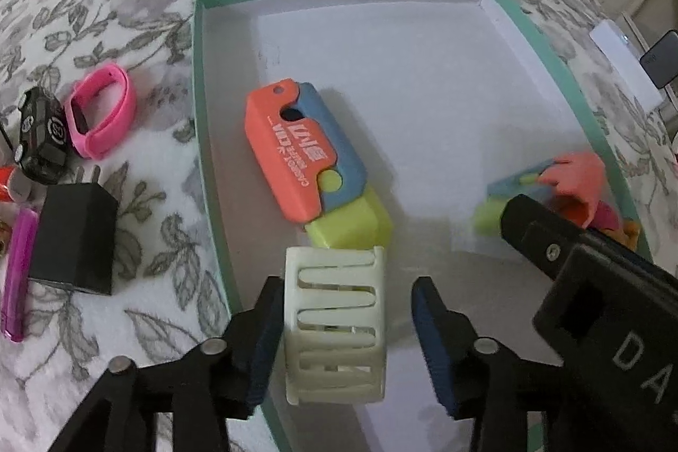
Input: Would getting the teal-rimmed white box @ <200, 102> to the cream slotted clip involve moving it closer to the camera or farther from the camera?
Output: closer
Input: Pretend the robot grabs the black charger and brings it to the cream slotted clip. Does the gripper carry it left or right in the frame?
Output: right
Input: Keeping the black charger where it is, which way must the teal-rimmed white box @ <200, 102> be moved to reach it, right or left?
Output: left
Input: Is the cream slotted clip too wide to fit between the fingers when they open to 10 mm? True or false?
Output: true
